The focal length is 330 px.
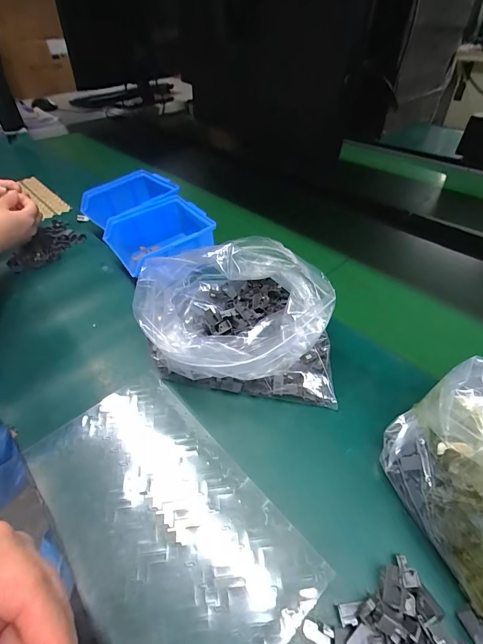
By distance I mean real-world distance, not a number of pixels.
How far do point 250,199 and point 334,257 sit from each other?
2.366 ft

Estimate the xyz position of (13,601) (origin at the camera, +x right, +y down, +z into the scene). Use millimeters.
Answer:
(-98, 120, 143)

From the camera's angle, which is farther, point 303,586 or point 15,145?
point 15,145

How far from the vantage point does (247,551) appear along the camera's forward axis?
24.7 centimetres

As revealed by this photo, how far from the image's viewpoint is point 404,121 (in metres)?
0.999

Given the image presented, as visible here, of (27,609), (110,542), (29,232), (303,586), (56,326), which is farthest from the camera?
(29,232)

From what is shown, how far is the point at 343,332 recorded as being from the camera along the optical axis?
1.306 ft

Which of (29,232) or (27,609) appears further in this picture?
(29,232)

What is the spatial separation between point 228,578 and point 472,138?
989 mm

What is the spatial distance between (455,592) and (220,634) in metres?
0.159

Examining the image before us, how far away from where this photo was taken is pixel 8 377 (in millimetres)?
379

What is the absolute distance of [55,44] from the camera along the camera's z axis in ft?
4.461

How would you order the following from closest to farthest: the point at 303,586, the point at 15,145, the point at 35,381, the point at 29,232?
the point at 303,586 → the point at 35,381 → the point at 29,232 → the point at 15,145

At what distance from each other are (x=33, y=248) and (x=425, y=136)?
127.5cm

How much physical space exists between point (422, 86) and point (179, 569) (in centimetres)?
121.4

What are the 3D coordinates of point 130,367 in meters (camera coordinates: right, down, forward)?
(-0.126, 0.052, 0.378)

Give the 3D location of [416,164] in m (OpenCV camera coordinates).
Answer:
(0.389, -0.350, 0.740)

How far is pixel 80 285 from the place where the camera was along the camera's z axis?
1.584 feet

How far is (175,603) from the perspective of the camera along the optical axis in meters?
0.228

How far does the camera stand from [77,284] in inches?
19.03

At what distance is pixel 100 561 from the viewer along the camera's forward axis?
24.4 cm

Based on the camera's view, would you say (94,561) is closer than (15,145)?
Yes

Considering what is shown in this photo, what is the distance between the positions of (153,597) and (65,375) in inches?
9.24
